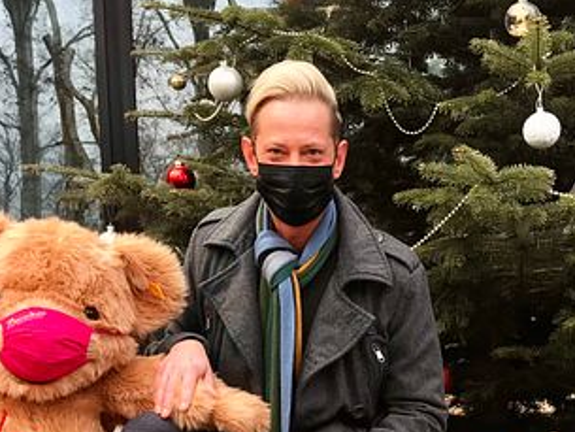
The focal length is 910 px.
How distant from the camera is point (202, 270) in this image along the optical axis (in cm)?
226

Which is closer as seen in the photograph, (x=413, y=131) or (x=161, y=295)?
(x=161, y=295)

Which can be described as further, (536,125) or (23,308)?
(536,125)

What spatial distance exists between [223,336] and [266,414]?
0.26m

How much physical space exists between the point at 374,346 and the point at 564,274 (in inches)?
38.7

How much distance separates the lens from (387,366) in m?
2.14

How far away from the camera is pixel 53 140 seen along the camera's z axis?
543cm

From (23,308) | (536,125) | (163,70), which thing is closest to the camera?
(23,308)

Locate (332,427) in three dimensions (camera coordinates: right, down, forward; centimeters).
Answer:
(11, 49, 209)

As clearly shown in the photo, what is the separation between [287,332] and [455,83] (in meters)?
1.69

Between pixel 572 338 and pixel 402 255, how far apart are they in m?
0.95

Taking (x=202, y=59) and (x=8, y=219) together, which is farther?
(x=202, y=59)

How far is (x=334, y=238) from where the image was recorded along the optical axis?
7.21 ft

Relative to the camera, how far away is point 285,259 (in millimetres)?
2111

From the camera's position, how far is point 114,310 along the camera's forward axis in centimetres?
207

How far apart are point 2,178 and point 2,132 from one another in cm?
26

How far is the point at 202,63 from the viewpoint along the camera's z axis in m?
3.48

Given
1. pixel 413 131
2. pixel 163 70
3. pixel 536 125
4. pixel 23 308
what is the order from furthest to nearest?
pixel 163 70 > pixel 413 131 > pixel 536 125 > pixel 23 308

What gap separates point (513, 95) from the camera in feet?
9.59

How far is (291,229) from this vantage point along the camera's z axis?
7.27 feet

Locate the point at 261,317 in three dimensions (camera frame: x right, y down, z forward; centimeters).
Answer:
(-6, 24, 216)

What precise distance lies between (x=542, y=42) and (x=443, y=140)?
1.98 ft

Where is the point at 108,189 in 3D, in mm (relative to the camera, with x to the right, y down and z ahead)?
(-651, -96, 3455)
